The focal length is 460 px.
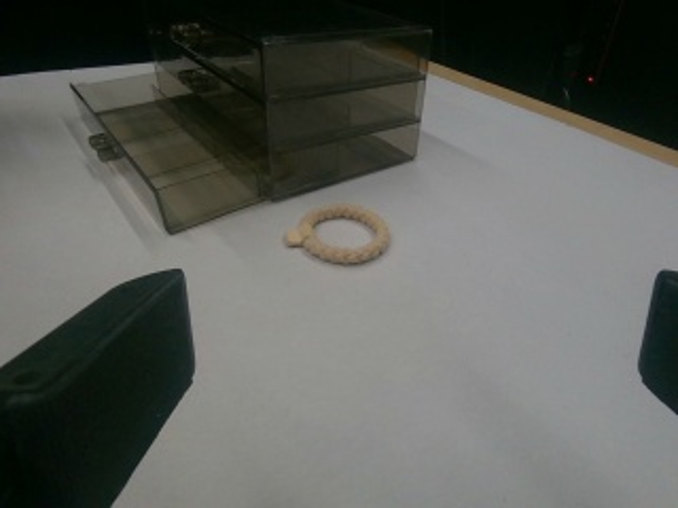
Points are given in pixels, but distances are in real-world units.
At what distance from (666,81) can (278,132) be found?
188.2 cm

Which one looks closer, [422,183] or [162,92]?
[422,183]

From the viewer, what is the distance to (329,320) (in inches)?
9.08

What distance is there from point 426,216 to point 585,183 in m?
0.150

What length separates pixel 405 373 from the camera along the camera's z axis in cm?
20.5

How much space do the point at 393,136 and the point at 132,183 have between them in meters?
0.191

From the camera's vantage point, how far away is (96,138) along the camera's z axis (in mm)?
351

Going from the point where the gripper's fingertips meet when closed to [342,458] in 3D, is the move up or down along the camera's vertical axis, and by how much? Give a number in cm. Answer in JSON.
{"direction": "down", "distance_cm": 7.0}

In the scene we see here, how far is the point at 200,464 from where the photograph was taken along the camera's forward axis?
170 millimetres

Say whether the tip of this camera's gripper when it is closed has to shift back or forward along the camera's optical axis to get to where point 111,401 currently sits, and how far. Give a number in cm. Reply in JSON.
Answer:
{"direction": "back", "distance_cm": 4.6}

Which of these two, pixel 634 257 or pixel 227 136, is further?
pixel 227 136

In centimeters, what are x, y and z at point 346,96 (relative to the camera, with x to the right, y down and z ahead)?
(0.5, -10.7, 31.1)

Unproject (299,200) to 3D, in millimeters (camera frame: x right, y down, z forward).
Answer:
(-27, -38, 326)

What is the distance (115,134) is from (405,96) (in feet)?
0.808

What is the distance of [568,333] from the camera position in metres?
0.228

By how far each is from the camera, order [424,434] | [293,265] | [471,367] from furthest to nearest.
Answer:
[293,265] > [471,367] > [424,434]

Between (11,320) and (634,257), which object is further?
(634,257)

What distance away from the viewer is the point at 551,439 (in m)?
0.181

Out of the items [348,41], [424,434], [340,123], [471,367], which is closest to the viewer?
[424,434]

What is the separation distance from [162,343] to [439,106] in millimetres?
474

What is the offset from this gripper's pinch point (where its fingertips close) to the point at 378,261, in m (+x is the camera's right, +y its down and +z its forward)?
(0.008, -0.002, 0.159)

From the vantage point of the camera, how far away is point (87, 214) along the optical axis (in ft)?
0.994

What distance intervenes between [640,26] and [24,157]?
2022 mm

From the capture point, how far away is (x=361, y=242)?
0.933ft

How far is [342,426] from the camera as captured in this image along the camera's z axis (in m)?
0.183

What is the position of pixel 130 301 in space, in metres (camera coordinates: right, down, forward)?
(-0.033, 0.008, 0.075)

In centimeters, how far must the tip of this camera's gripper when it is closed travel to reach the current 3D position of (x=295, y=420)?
10.0
